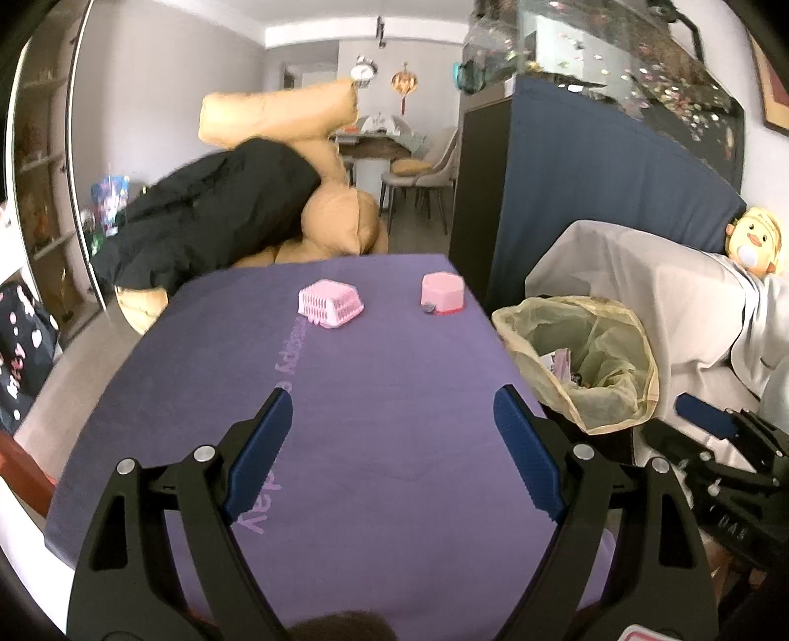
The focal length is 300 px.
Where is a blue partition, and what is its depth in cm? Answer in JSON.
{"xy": [591, 197], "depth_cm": 49.5}
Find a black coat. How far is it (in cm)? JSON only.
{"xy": [222, 212], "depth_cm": 61.1}
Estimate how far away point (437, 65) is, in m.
3.20
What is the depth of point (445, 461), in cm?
22.8
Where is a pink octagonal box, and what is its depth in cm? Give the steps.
Pixel: (442, 292)
Edges: (421, 293), (464, 293)
Size in pixels = 464 - 421 = 43 px
Real size ≈ 5.9 cm
Depth = focal length · real size / size in pixels = 300 · 5.9 / 43 = 41.2 cm
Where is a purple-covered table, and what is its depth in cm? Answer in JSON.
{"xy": [375, 395], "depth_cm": 29.2}
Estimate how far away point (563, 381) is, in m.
0.39
